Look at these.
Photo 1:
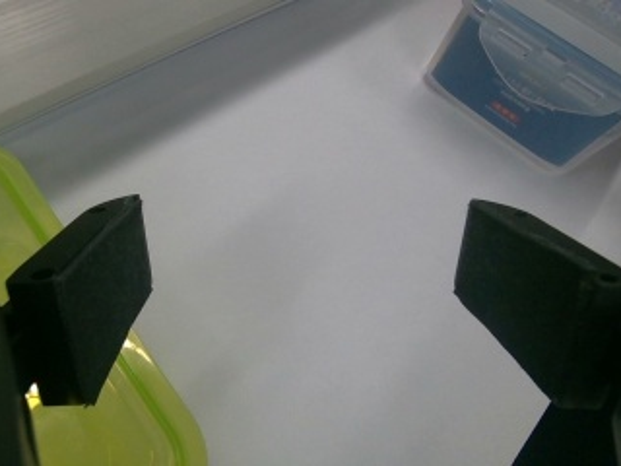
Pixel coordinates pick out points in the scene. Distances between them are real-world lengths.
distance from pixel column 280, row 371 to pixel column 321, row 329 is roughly 0.027 metres
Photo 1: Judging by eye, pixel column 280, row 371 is 0.178 metres from the camera.
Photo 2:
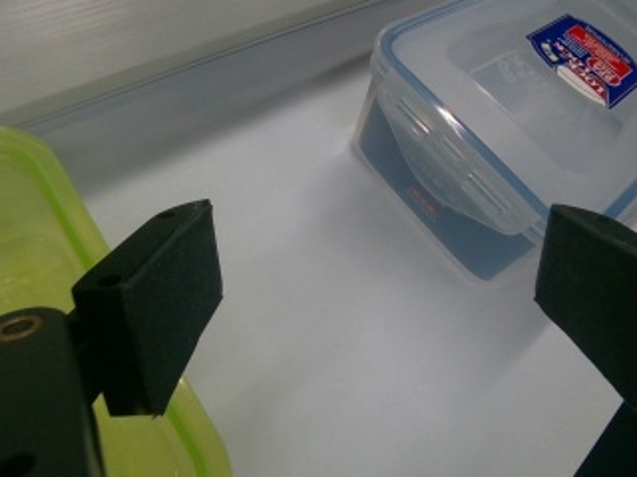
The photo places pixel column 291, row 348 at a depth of 0.179 metres.
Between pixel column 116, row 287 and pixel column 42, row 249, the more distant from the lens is pixel column 42, row 249.
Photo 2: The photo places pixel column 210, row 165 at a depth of 0.214 metres.
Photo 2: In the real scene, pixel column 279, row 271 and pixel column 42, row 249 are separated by 0.095 metres, point to point.
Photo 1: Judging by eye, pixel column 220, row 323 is 0.180 metres from the camera.
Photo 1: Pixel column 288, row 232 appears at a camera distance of 0.211 metres.
